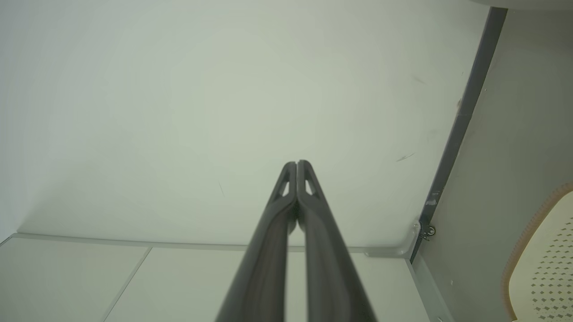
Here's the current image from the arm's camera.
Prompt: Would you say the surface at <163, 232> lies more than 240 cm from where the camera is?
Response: No

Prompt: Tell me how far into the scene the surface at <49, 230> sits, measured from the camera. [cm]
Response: 112.6 cm

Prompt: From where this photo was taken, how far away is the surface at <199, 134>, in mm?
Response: 781 mm

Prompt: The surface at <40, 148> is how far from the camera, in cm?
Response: 82.3 cm

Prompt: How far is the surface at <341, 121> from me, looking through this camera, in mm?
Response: 750 mm

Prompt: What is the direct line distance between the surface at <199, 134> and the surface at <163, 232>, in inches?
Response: 23.2 in

